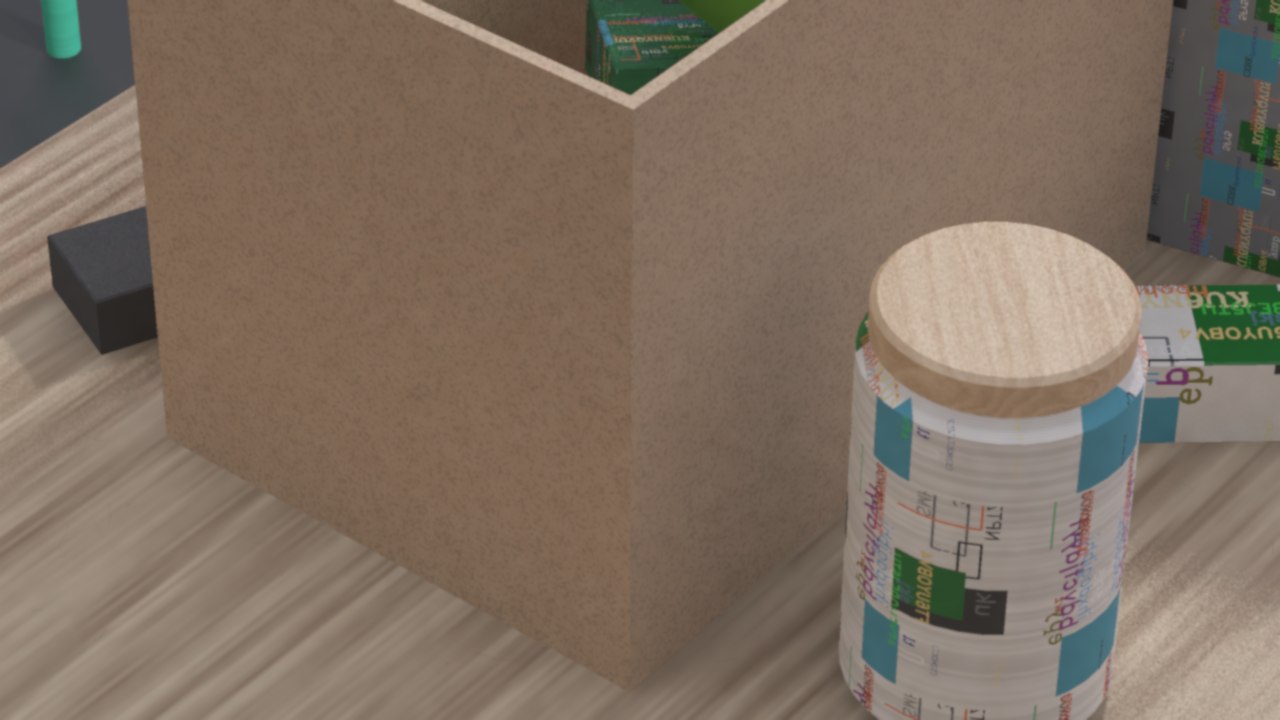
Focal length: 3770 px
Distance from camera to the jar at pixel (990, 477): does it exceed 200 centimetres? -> Nope
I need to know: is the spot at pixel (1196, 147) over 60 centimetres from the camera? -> Yep
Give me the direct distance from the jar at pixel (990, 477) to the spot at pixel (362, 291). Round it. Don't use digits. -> Twenty-one centimetres
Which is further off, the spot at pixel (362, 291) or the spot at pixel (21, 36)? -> The spot at pixel (21, 36)
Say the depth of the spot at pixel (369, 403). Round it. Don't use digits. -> One hundred nineteen centimetres
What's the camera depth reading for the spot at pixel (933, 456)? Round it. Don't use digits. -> One hundred nine centimetres
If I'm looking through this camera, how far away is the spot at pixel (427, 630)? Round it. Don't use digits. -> One hundred twenty centimetres
